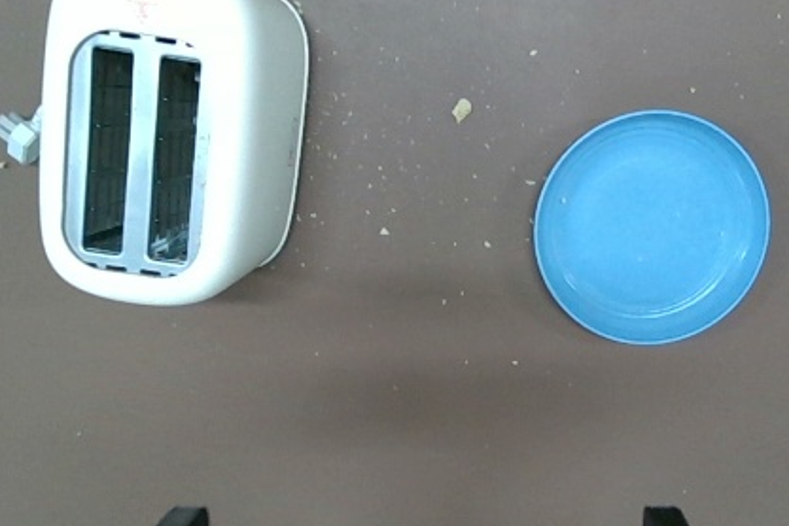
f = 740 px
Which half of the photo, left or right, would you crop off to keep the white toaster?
right
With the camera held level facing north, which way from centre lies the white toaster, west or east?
west
